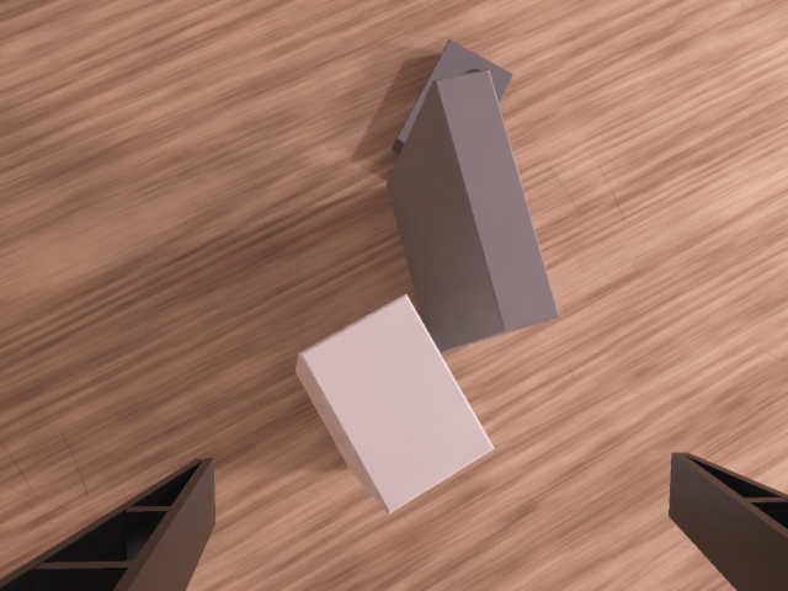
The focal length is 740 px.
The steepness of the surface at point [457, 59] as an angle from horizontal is 0 degrees.
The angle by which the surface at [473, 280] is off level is 90 degrees.
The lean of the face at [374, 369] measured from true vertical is 90 degrees.
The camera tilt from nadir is 11 degrees.
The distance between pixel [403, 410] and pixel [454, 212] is 8cm.
